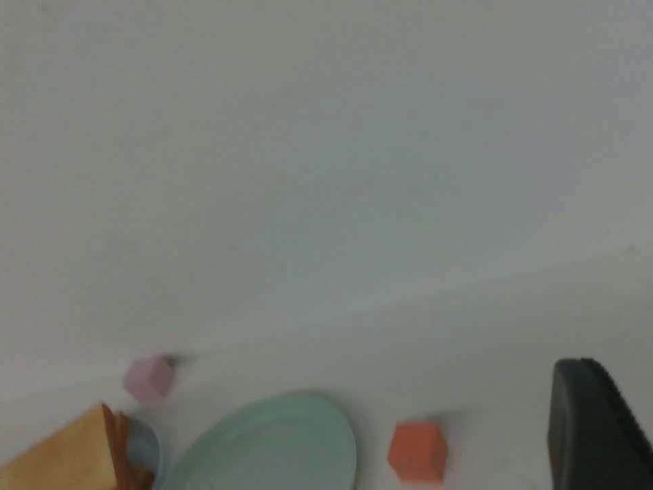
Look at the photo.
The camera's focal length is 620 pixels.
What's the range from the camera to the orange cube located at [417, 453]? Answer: 48 centimeters from the camera.
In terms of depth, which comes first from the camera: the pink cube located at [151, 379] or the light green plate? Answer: The light green plate is closer.
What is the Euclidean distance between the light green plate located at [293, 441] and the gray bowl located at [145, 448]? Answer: About 17 centimeters apart.
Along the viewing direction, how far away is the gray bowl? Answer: It's 63 centimeters away.
